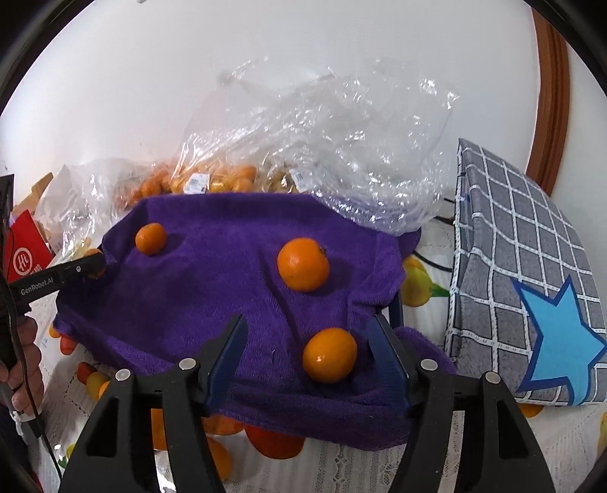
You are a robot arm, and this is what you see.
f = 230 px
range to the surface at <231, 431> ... 4.4 inches.
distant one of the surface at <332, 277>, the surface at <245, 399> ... The surface at <332, 277>.
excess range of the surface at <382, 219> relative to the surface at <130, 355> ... 3.7 inches.
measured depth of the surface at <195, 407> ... 2.1 inches.
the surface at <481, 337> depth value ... 5.0 inches.
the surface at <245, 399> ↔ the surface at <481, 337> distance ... 6.2 inches.
